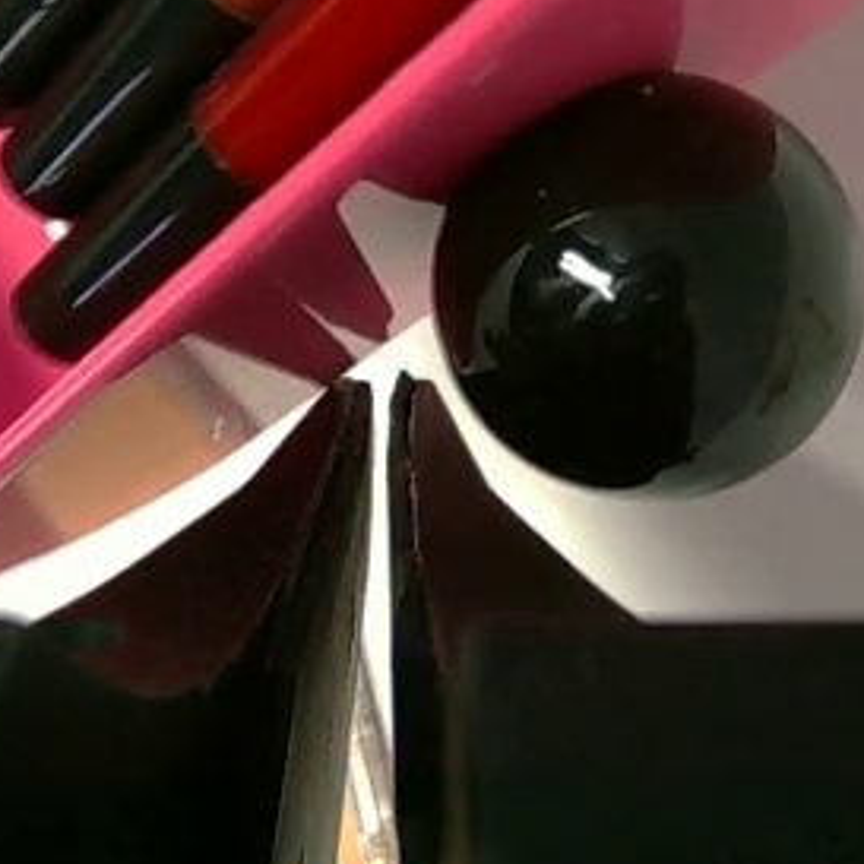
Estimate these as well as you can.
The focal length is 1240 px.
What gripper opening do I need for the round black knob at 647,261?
1.5 in.
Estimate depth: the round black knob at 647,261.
4.0 in.
